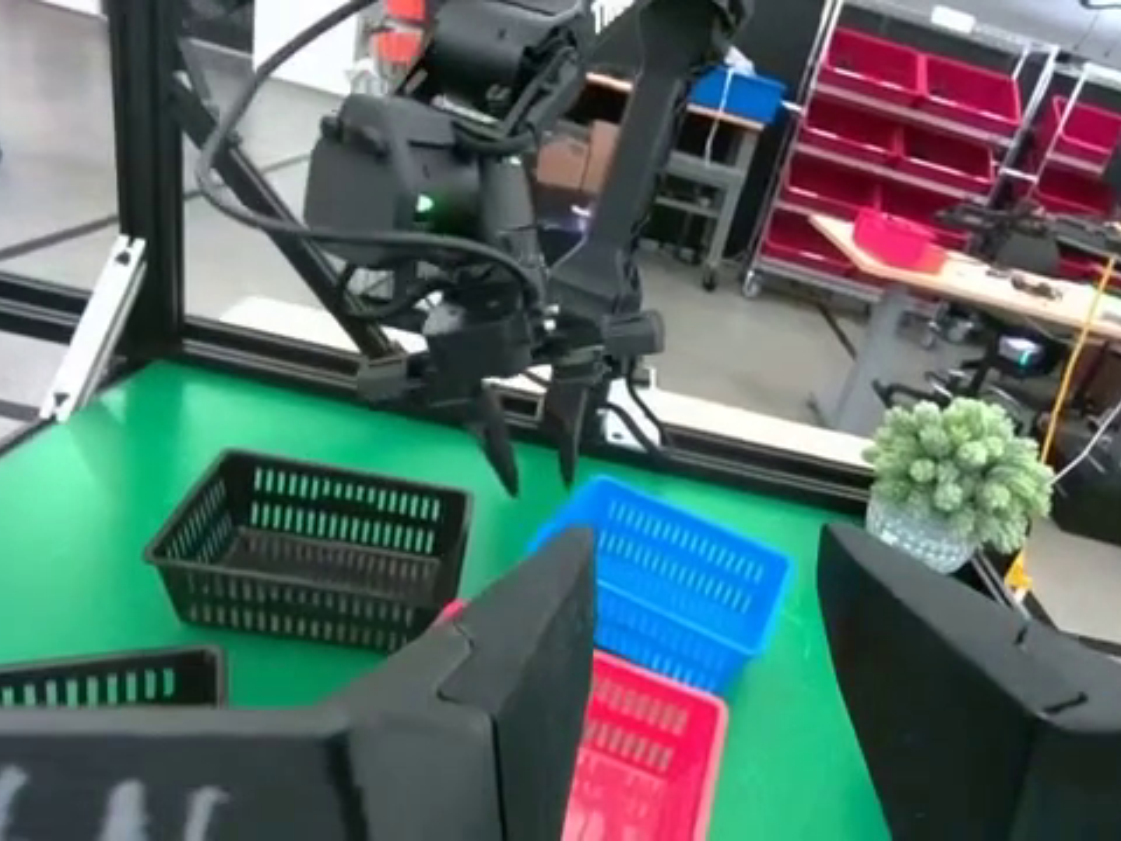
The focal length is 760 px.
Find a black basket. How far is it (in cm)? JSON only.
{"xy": [307, 550], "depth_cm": 47.3}
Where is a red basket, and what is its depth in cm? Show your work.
Position in the image: (876, 68)
Edge pixels: (826, 53), (923, 82)
Apparent size = √((923 − 826)² + (82 − 53)²) = 101 px
Actual size ≈ 50.6 cm
Depth = focal length × actual size ÷ apparent size = 760 × 50.6 ÷ 101 = 380.8 cm
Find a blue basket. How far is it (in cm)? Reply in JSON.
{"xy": [694, 580], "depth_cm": 52.7}
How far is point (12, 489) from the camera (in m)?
0.458
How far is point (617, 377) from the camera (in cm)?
66.9
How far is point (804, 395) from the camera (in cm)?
323.0
